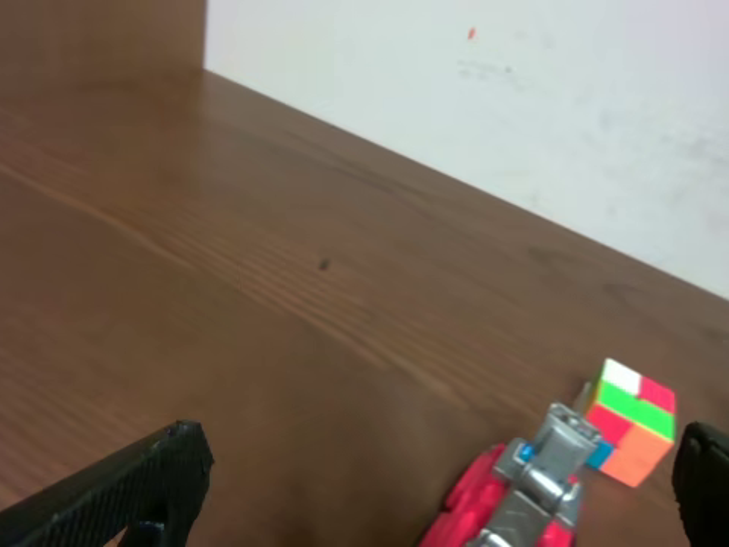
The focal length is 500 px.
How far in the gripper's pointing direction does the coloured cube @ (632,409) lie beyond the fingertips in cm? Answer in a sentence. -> Looking down the gripper's axis, the fingertips are behind the coloured cube @ (632,409) by 16.4cm.
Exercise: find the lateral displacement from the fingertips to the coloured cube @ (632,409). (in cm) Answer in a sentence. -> The lateral move that lines the hand up with the coloured cube @ (632,409) is 12.2cm to the right.
